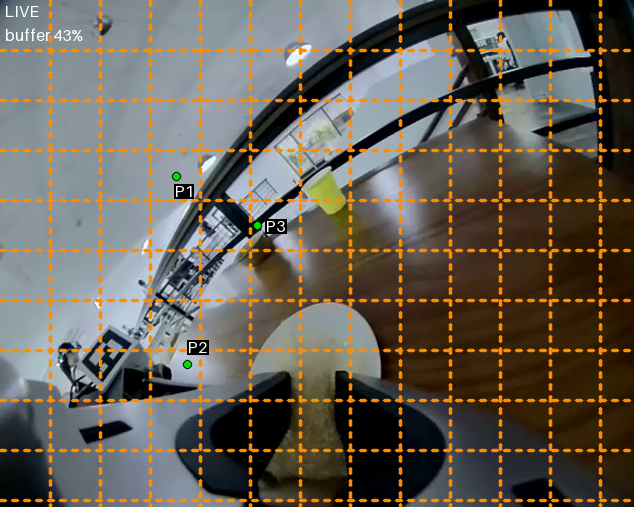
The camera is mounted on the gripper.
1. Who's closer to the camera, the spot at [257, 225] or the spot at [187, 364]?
the spot at [187, 364]
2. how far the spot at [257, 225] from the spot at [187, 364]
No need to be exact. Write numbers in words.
fifty-four centimetres
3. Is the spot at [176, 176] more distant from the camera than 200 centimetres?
yep
